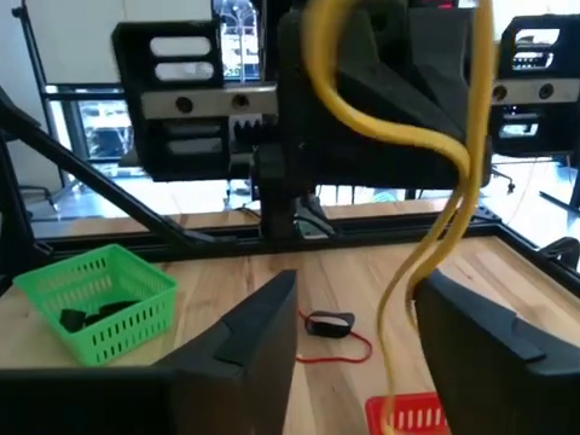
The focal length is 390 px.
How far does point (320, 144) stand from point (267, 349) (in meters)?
0.079

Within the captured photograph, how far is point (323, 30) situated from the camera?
0.368 ft

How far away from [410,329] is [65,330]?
34.5cm

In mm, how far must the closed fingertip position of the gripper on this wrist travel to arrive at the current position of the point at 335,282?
428

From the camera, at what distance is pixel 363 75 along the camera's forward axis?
0.342 ft

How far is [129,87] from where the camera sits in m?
0.142

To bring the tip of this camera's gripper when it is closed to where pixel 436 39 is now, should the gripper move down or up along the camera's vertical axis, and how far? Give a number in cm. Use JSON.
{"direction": "up", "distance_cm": 7.4}

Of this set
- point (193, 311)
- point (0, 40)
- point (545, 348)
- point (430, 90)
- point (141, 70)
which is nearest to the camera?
point (545, 348)

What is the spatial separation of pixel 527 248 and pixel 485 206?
0.546 feet

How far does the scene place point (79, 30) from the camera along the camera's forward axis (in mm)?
3042

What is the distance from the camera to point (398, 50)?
0.442ft

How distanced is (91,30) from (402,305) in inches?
133.23

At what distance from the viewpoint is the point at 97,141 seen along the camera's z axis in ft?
11.415

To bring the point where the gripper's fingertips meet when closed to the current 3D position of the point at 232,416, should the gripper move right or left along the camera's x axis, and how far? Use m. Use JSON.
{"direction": "left", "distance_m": 0.028}

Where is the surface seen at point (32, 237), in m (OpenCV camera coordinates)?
(-0.353, 0.028, 0.572)

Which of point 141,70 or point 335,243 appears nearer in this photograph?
point 141,70

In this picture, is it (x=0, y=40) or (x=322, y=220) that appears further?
(x=0, y=40)

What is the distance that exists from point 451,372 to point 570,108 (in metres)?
0.140

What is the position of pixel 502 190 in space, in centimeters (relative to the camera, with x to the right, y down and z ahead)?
(191.4, -24.6, 336.9)

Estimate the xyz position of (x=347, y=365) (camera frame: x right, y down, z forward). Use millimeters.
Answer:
(58, 147, 386)

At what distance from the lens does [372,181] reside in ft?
0.371

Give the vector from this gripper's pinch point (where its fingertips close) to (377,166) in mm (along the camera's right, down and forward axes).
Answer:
(4, -34, 3)

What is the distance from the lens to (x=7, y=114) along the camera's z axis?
49.7cm

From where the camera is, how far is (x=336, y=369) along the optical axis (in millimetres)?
383

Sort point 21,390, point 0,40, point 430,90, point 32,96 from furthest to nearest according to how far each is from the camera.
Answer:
point 32,96 > point 0,40 > point 430,90 > point 21,390

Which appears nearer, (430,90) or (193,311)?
(430,90)

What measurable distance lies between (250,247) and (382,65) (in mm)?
511
